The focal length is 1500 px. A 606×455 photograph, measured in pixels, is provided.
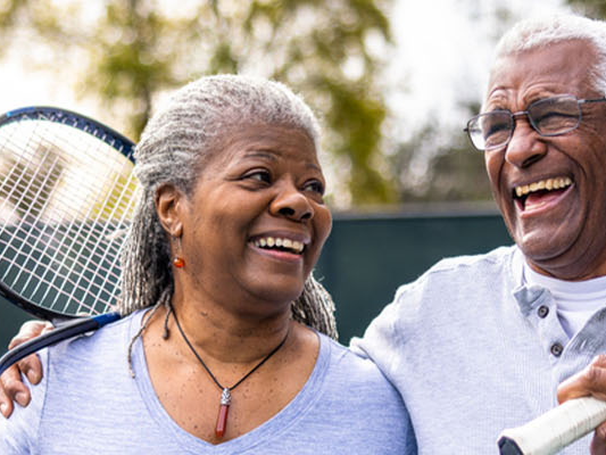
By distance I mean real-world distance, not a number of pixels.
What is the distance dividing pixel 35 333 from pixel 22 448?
12.4 inches

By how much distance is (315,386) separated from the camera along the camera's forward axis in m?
2.76

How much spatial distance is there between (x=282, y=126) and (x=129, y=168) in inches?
30.2

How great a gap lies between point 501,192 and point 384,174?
78.6 ft

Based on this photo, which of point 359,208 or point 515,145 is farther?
point 359,208

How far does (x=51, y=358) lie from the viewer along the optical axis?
2.83m

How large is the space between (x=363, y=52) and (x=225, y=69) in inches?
95.3

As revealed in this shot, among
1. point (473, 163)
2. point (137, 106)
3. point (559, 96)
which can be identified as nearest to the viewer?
point (559, 96)

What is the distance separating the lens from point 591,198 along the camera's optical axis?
261cm

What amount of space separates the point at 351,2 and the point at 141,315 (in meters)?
20.7

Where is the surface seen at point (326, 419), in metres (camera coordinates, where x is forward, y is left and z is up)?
(2.72, -0.04, -0.35)

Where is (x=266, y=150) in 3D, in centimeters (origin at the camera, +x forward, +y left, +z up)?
(269, 7, 14)

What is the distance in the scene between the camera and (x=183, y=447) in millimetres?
2628

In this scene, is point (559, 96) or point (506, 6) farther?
point (506, 6)

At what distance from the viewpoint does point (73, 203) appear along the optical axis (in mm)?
3583

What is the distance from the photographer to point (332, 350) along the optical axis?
9.47 ft

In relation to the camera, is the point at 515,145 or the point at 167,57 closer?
the point at 515,145

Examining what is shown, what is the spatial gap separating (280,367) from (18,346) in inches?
19.7

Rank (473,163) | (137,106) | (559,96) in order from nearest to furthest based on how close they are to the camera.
(559,96)
(137,106)
(473,163)

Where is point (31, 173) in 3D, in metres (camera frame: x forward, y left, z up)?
(3.64, 0.66, 0.13)

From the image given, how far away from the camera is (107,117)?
22.9 m

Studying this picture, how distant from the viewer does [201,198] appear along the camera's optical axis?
2.72 m

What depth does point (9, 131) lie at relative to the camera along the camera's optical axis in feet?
11.3
